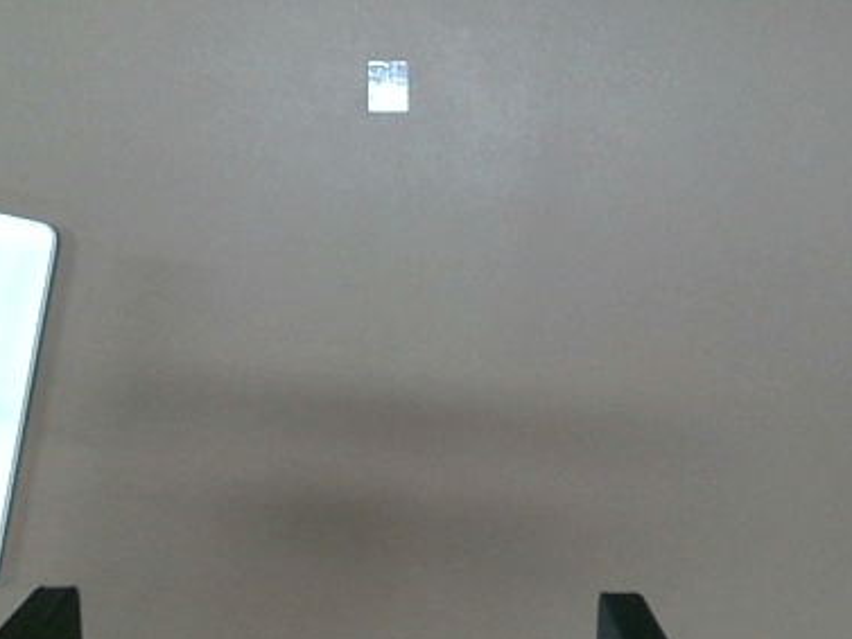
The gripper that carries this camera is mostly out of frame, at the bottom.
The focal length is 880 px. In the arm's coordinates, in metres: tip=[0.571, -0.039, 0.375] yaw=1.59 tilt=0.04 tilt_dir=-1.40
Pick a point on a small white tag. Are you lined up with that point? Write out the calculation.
Small white tag: pixel (387, 77)
Spot straight below the gripper: (407, 320)
Offset right in the picture ≈ -0.009 m
Offset up in the picture ≈ 0.149 m
Picture right, in the arm's axes = (cos(yaw), sin(yaw)) = (cos(1.59), sin(1.59)) = (-0.019, 1.000)
Picture up, in the arm's axes = (-sin(yaw), cos(yaw)) = (-1.000, -0.019)
Move = offset right × picture right + offset up × picture up = -0.009 × (-0.019, 1.000) + 0.149 × (-1.000, -0.019) = (-0.149, -0.012) m
Target = tip + move = (0.571, -0.039) + (-0.149, -0.012) = (0.422, -0.051) m
Length of the move = √((-0.149)² + (-0.012)²) = 0.149 m
Lined up (within 0.02 m)? 0.149 ≥ 0.02, so no
